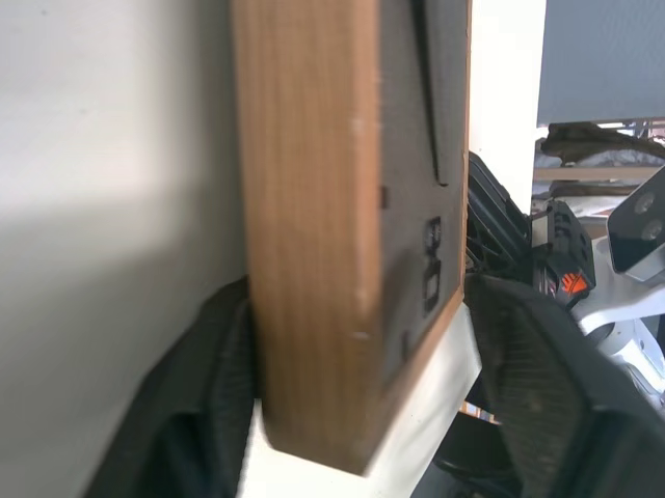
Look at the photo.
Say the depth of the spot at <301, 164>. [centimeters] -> Estimated at 7.1 cm.
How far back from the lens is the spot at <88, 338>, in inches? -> The camera is 2.9 in from the spot at <88, 338>.
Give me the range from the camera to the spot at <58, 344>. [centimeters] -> Approximately 7.1 cm.
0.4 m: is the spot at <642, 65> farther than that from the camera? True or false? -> True
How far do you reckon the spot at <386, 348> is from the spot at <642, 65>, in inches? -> roughly 33.9 in
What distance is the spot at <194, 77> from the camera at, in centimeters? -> Roughly 8.5 cm from the viewpoint.
